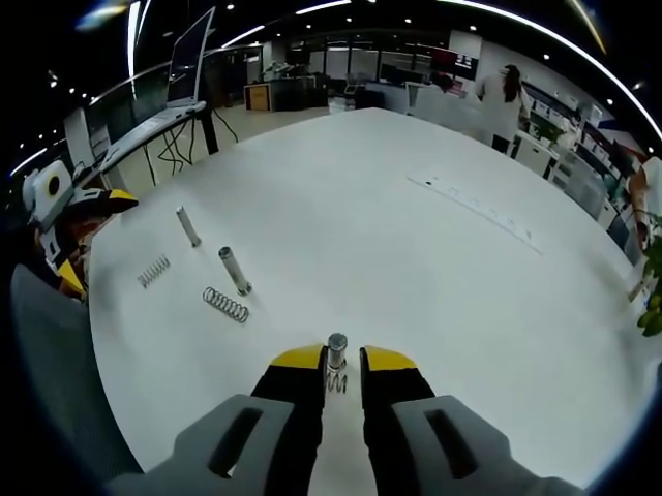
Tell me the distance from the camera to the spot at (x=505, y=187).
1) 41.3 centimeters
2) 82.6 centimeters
1) 41.3 centimeters
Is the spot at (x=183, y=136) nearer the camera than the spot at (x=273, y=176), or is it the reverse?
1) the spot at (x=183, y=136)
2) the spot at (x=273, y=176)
2) the spot at (x=273, y=176)
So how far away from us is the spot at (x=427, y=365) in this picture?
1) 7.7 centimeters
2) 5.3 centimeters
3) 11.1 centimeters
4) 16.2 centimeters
4) 16.2 centimeters
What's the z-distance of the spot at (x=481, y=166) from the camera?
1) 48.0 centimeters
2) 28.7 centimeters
1) 48.0 centimeters
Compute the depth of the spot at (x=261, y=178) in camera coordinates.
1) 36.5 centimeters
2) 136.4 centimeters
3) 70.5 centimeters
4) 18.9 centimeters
1) 36.5 centimeters
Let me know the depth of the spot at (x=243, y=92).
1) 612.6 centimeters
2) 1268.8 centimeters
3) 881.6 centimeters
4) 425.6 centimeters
4) 425.6 centimeters
